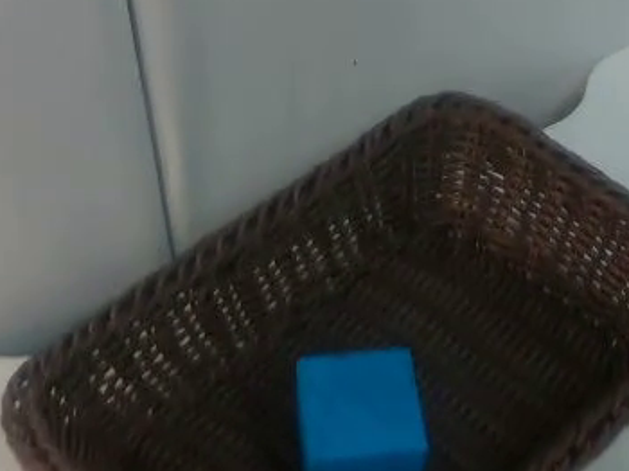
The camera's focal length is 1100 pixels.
The blue cube at (360, 426) or the surface at (493, 115), farther from camera? Answer: The surface at (493, 115) lies farther out.
the depth at the surface at (419, 452)? A rough figure will do. Answer: 438 mm.
How far into the scene is the surface at (279, 277), counting from the camera? A rough figure will do. Answer: 525 mm or so.
I'm wondering how far the surface at (279, 277) is from the surface at (419, 452). A rough figure will do. Answer: 125 mm
If I'm looking through this camera, how far away is the surface at (455, 297)? A rough figure will do. Answer: 554 mm, roughly.
Can you tell how far the surface at (505, 182) is from the camera? A rough figure will do. Answer: The camera is 558 mm from the surface at (505, 182).
What's the camera depth reading for the surface at (247, 452)? A rough figure will do. Answer: 495 mm or so.
